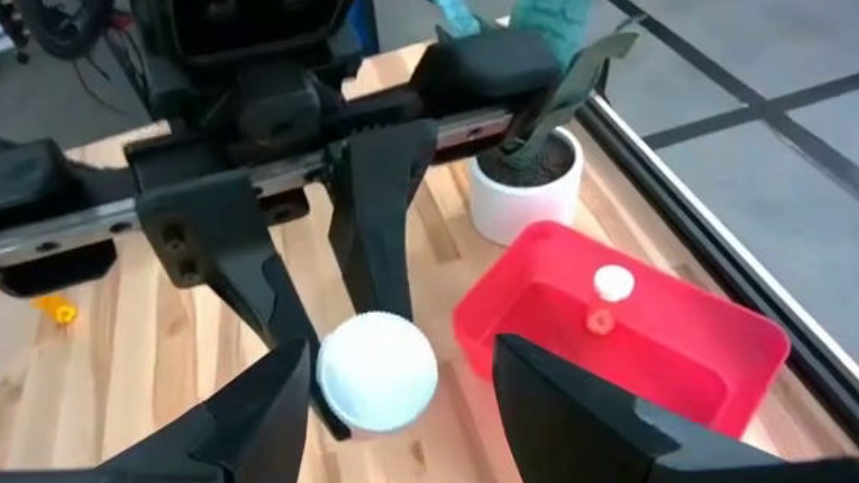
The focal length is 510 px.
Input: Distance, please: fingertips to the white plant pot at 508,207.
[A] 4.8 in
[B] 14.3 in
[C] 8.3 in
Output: [B] 14.3 in
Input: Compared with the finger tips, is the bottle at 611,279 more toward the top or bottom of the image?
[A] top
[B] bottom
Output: [A] top
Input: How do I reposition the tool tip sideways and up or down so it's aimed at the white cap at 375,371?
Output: 0.3 in to the left, then 0.1 in down
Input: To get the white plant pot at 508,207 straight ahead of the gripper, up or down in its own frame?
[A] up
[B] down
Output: [B] down
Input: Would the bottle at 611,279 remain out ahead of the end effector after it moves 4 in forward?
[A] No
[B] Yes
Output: [B] Yes
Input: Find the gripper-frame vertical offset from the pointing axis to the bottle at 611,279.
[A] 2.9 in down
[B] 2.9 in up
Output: [A] 2.9 in down
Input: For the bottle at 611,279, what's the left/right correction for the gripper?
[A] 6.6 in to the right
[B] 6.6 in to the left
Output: [A] 6.6 in to the right
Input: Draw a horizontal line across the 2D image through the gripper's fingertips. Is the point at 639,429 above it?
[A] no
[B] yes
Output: [A] no
